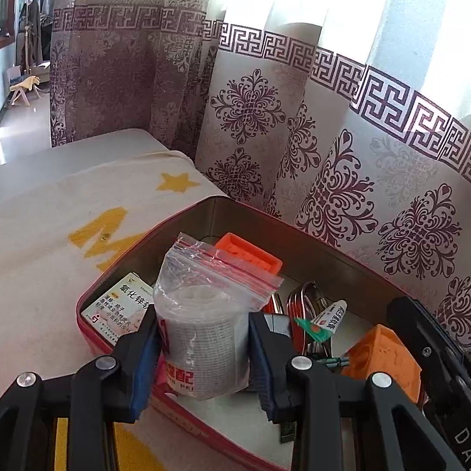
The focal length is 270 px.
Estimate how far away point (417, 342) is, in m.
0.10
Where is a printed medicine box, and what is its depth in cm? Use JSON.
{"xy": [124, 304], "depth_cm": 17.4}
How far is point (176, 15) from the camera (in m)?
0.32
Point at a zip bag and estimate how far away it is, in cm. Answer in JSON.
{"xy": [207, 319], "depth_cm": 9.0}
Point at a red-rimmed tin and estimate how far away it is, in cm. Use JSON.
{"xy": [152, 235], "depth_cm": 21.4}
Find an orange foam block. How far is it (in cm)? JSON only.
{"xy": [384, 356], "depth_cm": 15.5}
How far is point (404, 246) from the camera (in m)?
0.28
